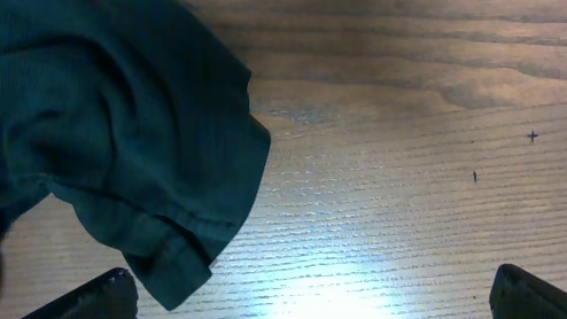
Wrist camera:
Give the depth of the point at x=301, y=155 relative to the camera. A rough figure will do. about 19 centimeters
Along the viewing direction, how far away is the point at x=360, y=135? A rough figure will do. about 19 centimeters
Say whether the point at x=108, y=83 sits closer to the lens than the point at x=323, y=279 does. yes
What is the distance between the camera and the point at x=406, y=46? A rough figure will do. about 19 centimeters
I'd like the distance from the camera to the point at x=218, y=239. A rough figure will do. about 19 centimeters
Depth estimate for the point at x=206, y=32, please. A rough figure will do. about 19 centimeters
I'd like to know the distance between the point at x=206, y=32 and the point at x=323, y=279. A rough figure will do. about 14 centimeters
